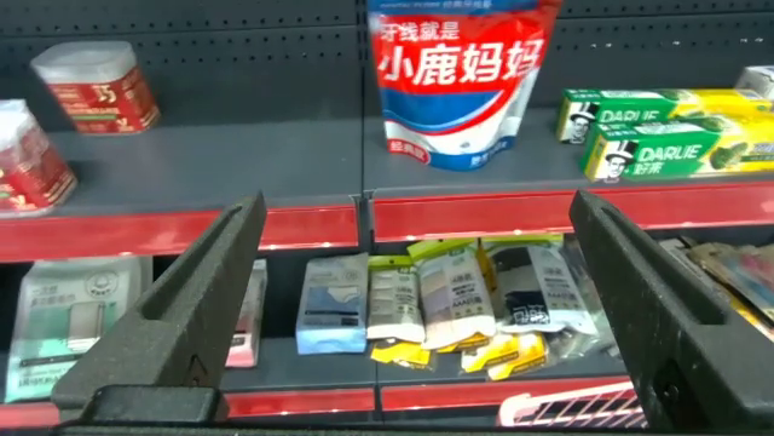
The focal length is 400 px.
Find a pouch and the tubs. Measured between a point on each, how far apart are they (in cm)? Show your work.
Pouch: pixel (454, 79), depth ≈ 32.9 cm
Tubs: pixel (97, 85), depth ≈ 40.7 cm
Difference across the image ≈ 35.5 cm
Depth difference = 40.7 - 32.9 = 7.8 cm
Straight-line distance = √(difference across the image² + depth difference²) = √(35.5² + 7.8²) = 36.3 cm
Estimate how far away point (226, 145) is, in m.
0.429
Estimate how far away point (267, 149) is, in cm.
42.3
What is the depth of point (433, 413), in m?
0.713
